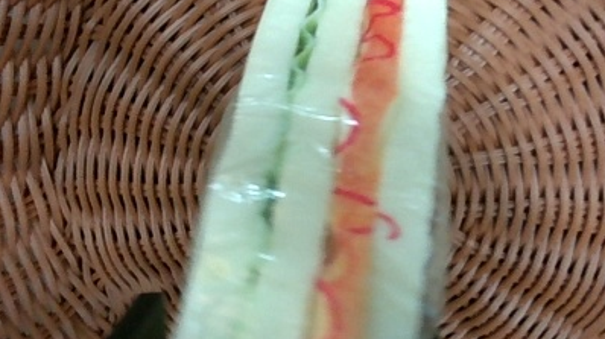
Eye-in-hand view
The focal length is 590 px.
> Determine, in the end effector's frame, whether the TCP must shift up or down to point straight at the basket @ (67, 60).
Up.
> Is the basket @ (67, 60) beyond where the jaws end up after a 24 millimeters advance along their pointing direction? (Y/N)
Y.
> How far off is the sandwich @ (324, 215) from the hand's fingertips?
51 millimeters.
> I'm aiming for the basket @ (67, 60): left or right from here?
Left.
